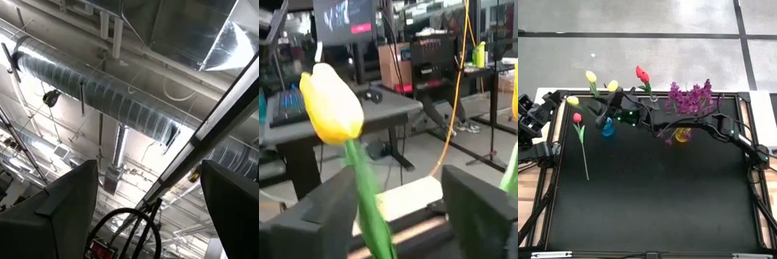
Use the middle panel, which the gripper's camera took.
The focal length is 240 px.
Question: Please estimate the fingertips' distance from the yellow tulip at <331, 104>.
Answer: 2.0 inches

